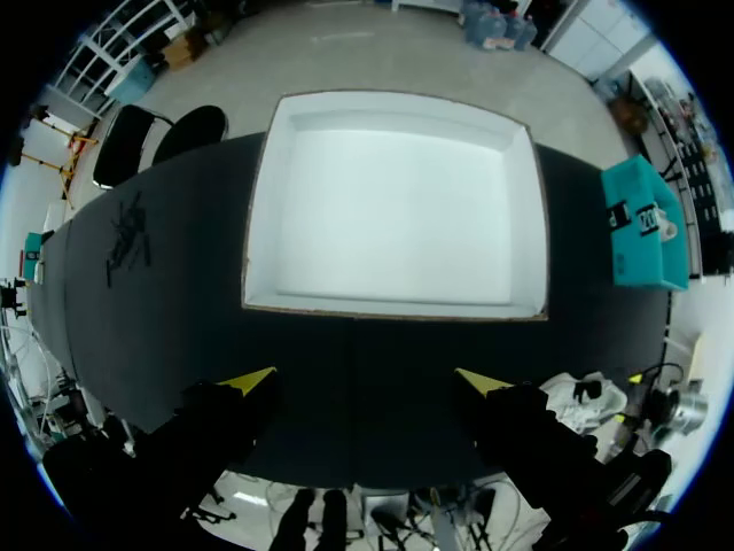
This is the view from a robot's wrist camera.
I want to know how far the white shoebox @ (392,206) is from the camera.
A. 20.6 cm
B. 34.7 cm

B

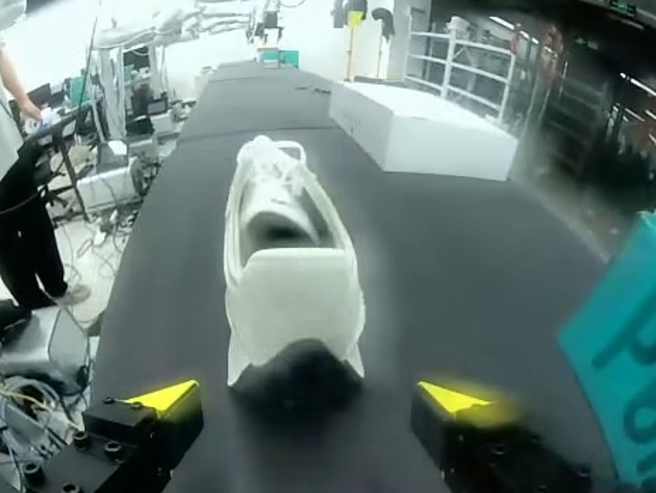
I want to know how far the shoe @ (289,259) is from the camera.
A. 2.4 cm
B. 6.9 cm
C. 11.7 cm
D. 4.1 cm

C

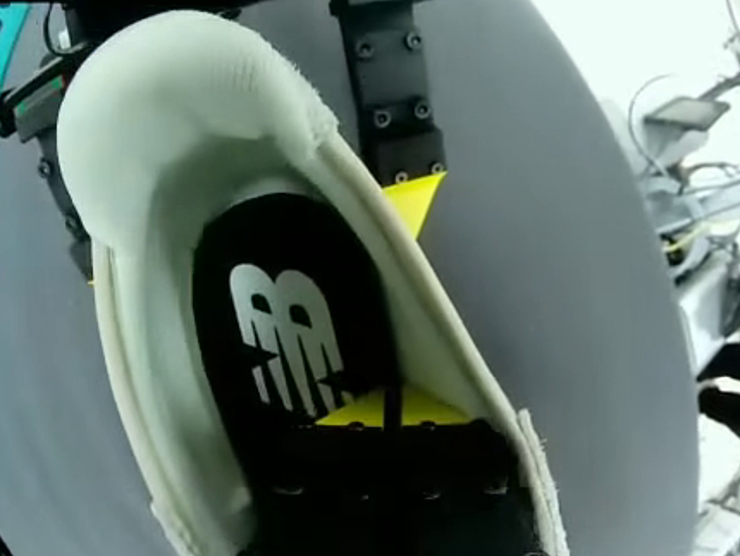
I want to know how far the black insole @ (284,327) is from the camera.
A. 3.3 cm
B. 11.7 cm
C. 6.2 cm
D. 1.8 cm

B

